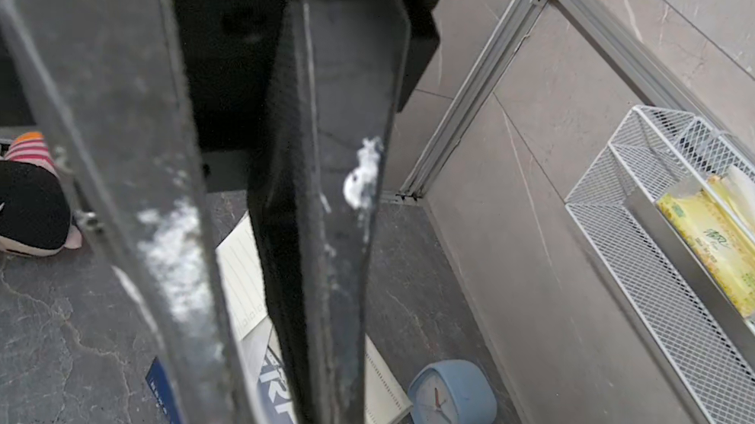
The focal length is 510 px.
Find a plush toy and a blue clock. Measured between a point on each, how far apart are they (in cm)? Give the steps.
Plush toy: at (4, 201), depth ~ 51.4 cm
Blue clock: at (451, 391), depth ~ 60.4 cm
Offset across the image ~ 50.1 cm
Depth offset = 60.4 - 51.4 = 9.0 cm
Distance = sqrt(offset across the image**2 + depth offset**2) = sqrt(50.1**2 + 9.0**2) = 50.9 cm
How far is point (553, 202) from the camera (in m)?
0.762
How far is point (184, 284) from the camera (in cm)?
6.8
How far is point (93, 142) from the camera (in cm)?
6.6
